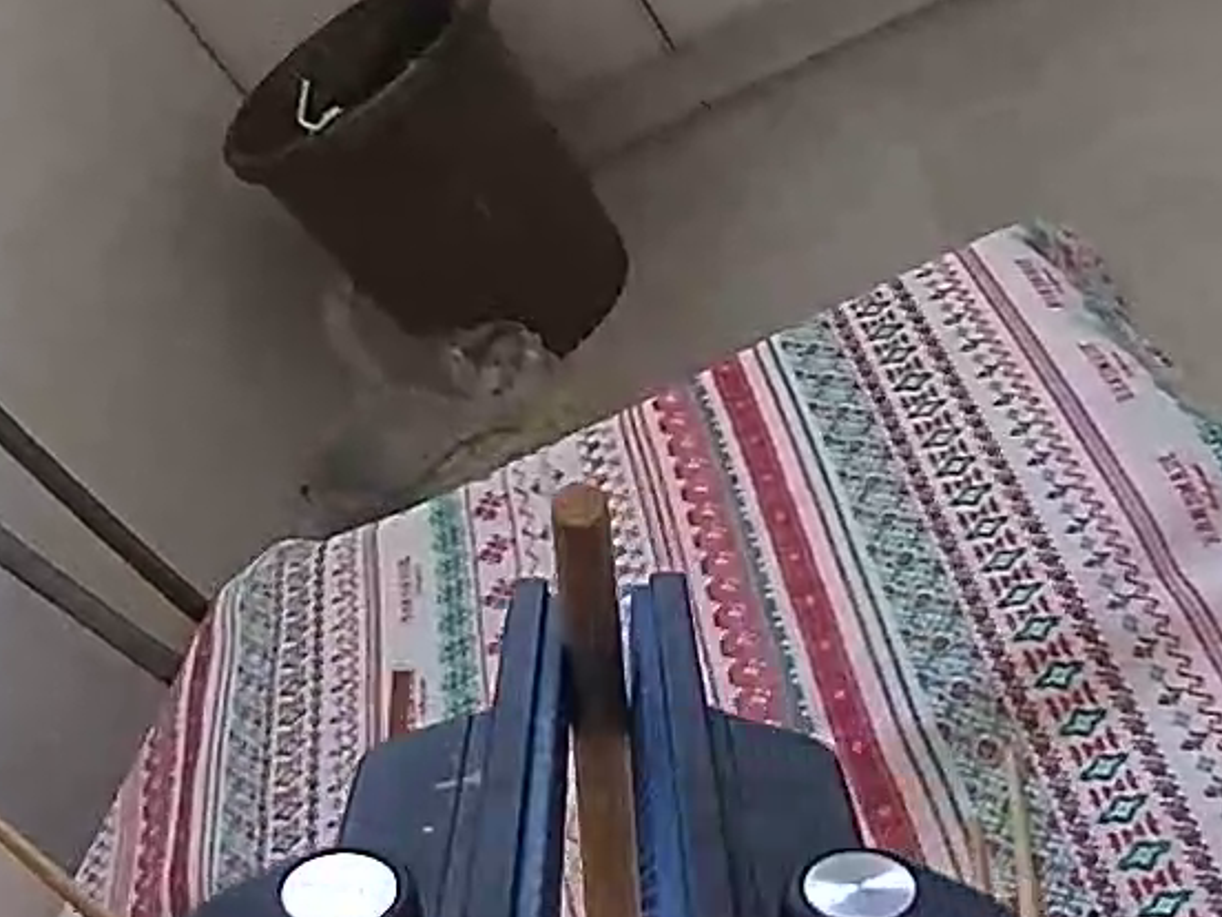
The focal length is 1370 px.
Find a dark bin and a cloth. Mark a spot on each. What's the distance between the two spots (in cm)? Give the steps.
Dark bin: at (395, 134), depth ≈ 103.3 cm
Cloth: at (948, 512), depth ≈ 48.2 cm
Gap across the image ≈ 34.7 cm
Depth gap = 103.3 - 48.2 = 55.1 cm
Straight-line distance = sqrt(gap across the image^2 + depth gap^2) = sqrt(34.7^2 + 55.1^2) = 65.1 cm
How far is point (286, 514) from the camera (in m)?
1.144
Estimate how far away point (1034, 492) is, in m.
0.467
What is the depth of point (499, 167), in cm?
109.2
